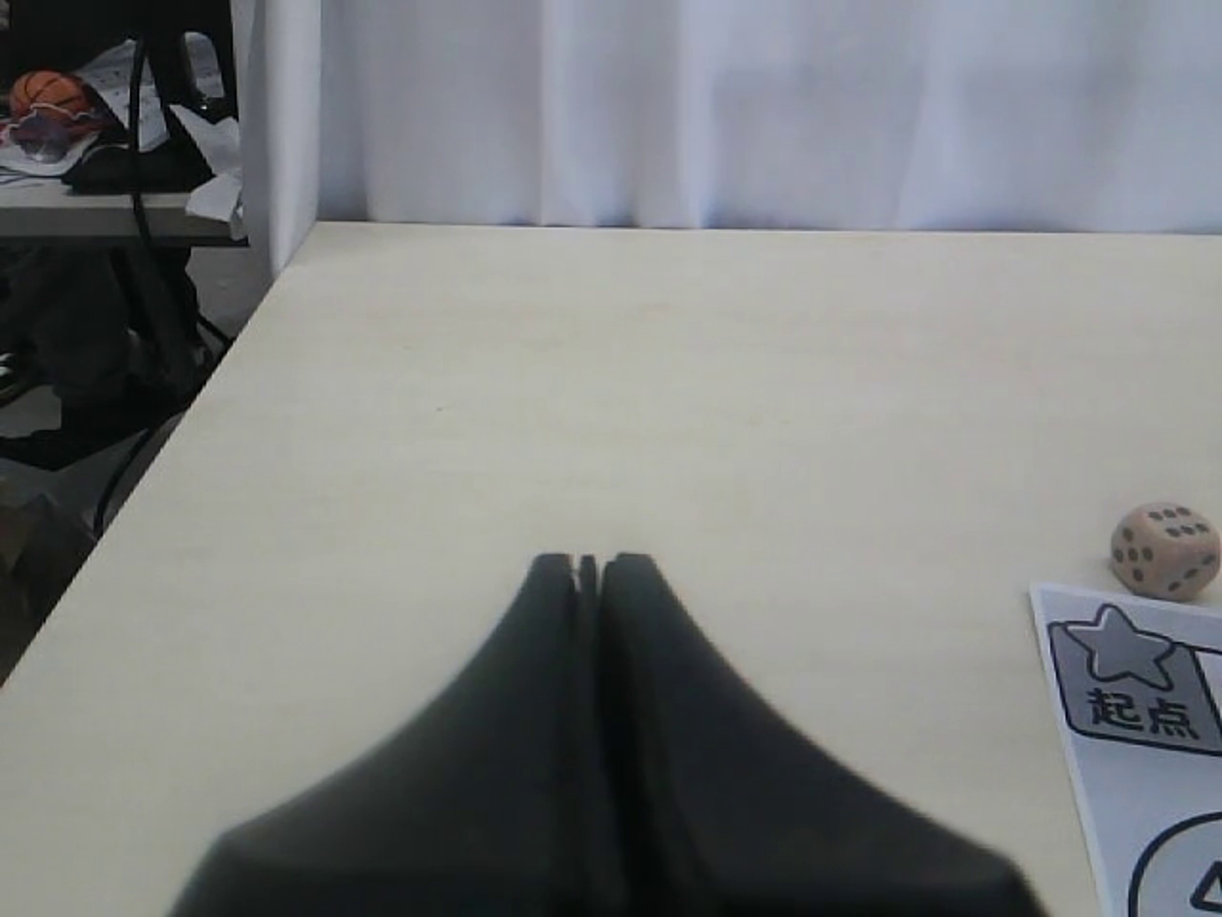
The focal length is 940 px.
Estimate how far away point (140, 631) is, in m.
0.377
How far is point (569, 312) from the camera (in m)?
0.585
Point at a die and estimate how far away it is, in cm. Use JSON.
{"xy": [1165, 551], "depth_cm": 35.8}
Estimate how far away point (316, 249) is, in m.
0.667
